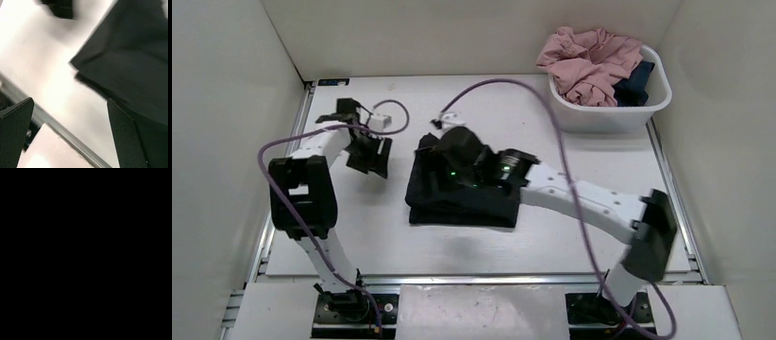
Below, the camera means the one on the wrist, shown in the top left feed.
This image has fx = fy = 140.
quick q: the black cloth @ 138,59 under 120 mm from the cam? No.
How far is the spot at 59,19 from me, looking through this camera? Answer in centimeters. 38.6 cm.
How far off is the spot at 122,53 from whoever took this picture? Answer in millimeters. 315 mm.
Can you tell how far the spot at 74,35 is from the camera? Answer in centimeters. 37.2 cm.
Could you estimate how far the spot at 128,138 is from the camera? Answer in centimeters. 9.4 cm.
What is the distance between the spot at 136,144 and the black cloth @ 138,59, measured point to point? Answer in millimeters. 255 mm.
